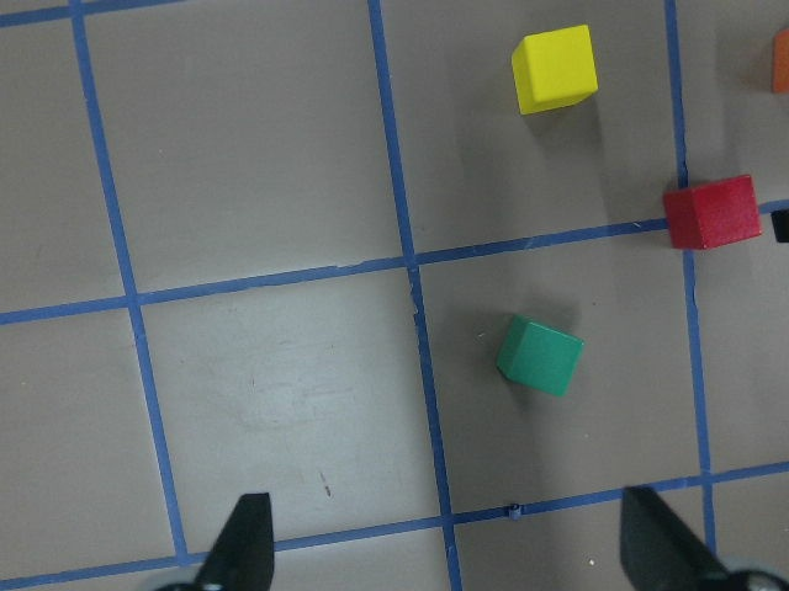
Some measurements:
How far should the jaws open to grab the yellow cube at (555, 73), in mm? 59 mm
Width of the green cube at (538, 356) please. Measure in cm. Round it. 6 cm
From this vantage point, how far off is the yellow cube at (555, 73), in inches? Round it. 17 in
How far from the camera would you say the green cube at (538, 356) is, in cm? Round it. 44 cm
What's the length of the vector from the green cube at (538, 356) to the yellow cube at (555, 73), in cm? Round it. 21 cm
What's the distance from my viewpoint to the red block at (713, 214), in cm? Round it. 44 cm
